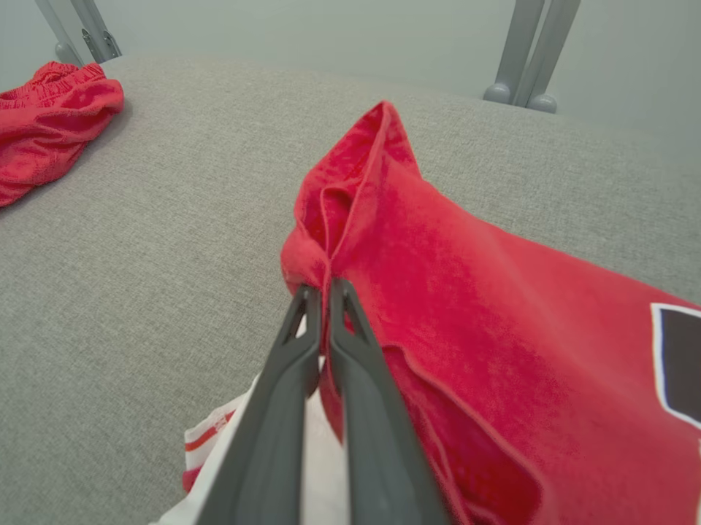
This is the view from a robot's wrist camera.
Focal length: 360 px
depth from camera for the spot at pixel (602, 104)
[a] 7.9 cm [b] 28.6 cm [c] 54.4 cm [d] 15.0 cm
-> c
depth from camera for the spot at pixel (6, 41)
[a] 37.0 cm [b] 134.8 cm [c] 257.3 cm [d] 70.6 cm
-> d
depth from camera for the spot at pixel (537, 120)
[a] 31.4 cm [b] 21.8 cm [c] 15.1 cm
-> a
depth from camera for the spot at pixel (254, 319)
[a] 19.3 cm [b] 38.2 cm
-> a
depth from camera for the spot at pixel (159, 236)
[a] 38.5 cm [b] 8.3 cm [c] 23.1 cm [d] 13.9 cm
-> c
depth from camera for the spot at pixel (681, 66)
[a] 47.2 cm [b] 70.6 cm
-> a
